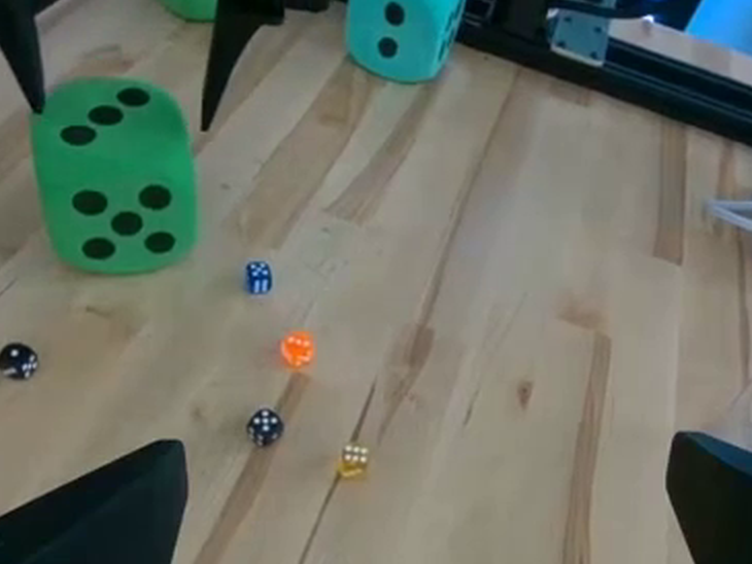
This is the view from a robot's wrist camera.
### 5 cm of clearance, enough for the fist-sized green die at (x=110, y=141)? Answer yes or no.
no

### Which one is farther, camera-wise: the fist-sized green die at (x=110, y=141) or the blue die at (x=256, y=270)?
the blue die

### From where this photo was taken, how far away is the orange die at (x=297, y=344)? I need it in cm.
36.9 cm

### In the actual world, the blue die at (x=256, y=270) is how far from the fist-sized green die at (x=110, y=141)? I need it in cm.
10.3 cm

